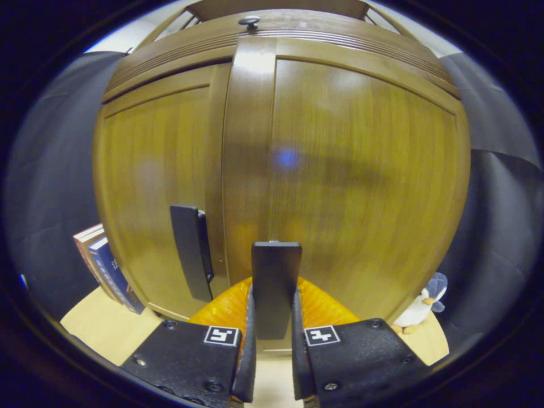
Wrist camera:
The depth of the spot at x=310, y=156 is 0.149 metres.
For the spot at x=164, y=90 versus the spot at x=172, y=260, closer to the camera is the spot at x=164, y=90.
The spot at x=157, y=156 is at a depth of 0.176 metres.
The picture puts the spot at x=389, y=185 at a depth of 0.144 metres.
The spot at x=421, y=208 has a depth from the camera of 0.142 metres.
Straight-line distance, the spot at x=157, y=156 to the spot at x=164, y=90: 0.098 metres.
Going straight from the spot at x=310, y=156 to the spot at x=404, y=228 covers 0.130 metres.
